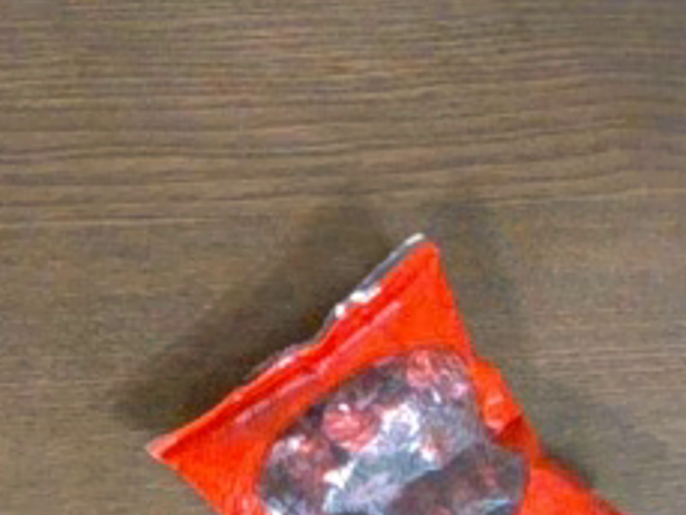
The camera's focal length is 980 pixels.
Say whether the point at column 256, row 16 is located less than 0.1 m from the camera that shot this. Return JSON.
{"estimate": false}

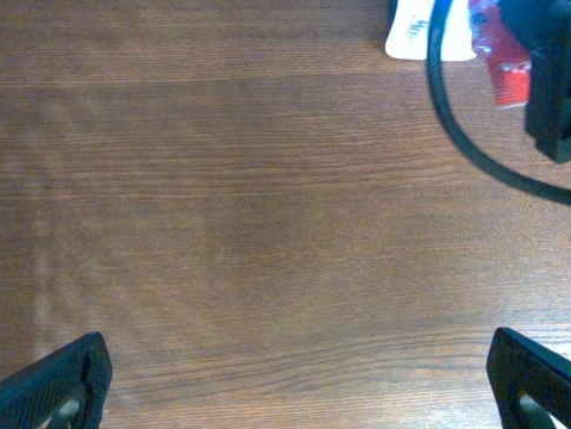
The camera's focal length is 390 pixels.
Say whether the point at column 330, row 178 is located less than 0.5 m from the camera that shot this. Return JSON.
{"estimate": true}

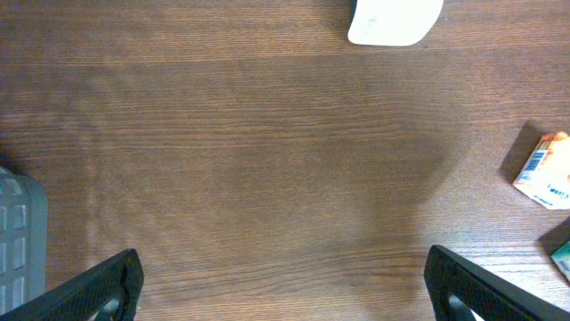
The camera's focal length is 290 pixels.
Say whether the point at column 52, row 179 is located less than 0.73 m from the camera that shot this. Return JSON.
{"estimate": true}

